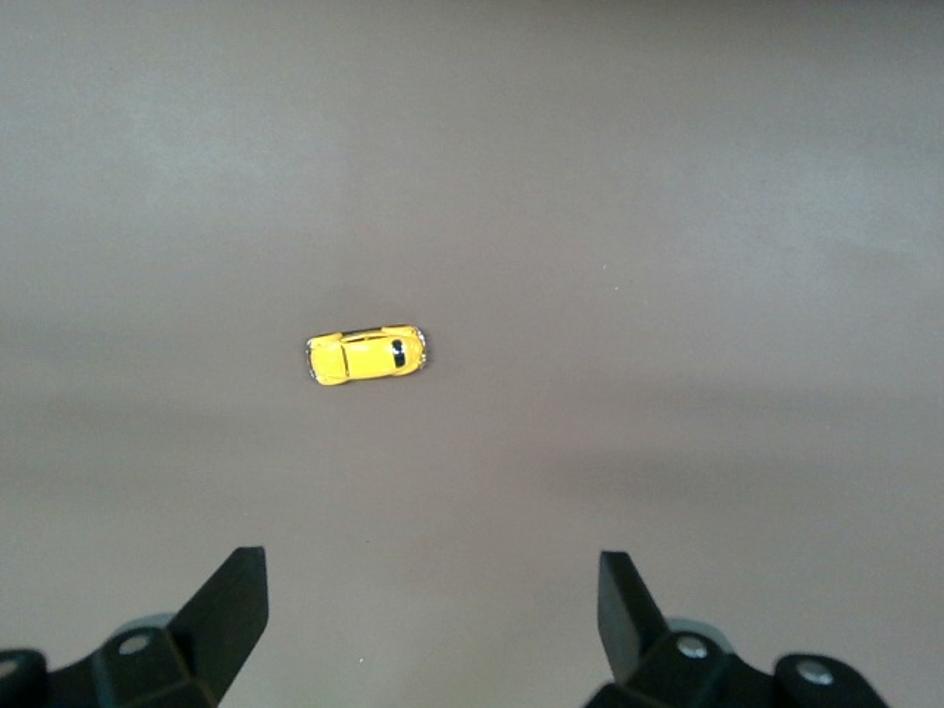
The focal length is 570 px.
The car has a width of 4.4 cm.
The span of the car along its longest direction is 10.9 cm.
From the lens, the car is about 52.5 cm away.
